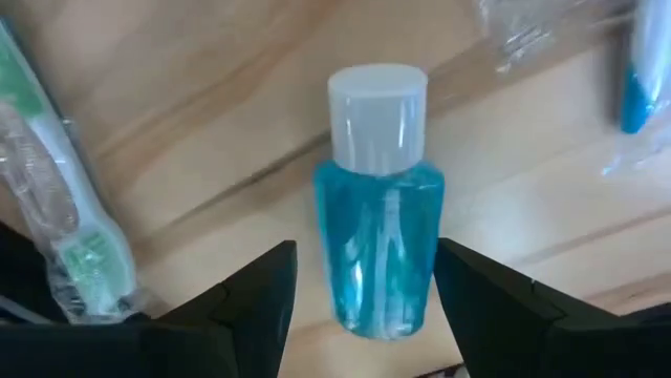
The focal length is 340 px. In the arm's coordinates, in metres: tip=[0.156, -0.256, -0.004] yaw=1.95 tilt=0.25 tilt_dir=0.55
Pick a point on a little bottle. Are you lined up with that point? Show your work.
Little bottle: at (380, 205)
Where the gripper would land: (369, 251)
Offset right in the picture ≈ 0.000 m
Offset up in the picture ≈ 0.027 m
Picture right, in the arm's axes = (cos(yaw), sin(yaw)) = (cos(1.95), sin(1.95)) = (-0.370, 0.929)
Picture up, in the arm's axes = (-sin(yaw), cos(yaw)) = (-0.929, -0.370)
Move = offset right × picture right + offset up × picture up = 0.000 × (-0.370, 0.929) + 0.027 × (-0.929, -0.370) = (-0.025, -0.010) m
New position = tip + move = (0.156, -0.256) + (-0.025, -0.010) = (0.131, -0.266) m
Length of the move = √((-0.025)² + (-0.010)²) = 0.027 m
Lined up (within 0.02 m)? 0.027 ≥ 0.02, so no
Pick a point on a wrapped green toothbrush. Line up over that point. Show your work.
Wrapped green toothbrush: at (73, 236)
Where the gripper would land: (369, 251)
Offset right in the picture ≈ -0.096 m
Offset up in the picture ≈ 0.006 m
Picture right, in the arm's axes = (cos(yaw), sin(yaw)) = (cos(1.95), sin(1.95)) = (-0.370, 0.929)
Picture up, in the arm's axes = (-sin(yaw), cos(yaw)) = (-0.929, -0.370)
Move = offset right × picture right + offset up × picture up = -0.096 × (-0.370, 0.929) + 0.006 × (-0.929, -0.370) = (0.030, -0.091) m
New position = tip + move = (0.156, -0.256) + (0.030, -0.091) = (0.186, -0.347) m
Length of the move = √(0.030² + (-0.091)²) = 0.096 m
Lined up before moving (within 0.02 m)? 0.096 ≥ 0.02, so no
